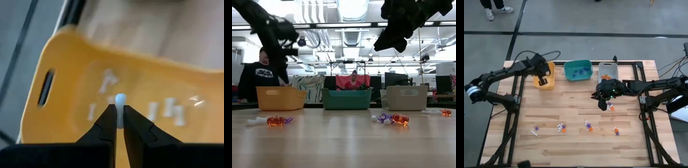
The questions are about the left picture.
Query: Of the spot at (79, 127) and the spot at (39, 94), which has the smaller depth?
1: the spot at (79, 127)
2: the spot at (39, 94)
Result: 2
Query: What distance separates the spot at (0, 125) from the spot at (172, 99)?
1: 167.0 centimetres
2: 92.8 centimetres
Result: 1
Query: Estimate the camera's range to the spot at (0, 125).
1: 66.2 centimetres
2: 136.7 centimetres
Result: 2
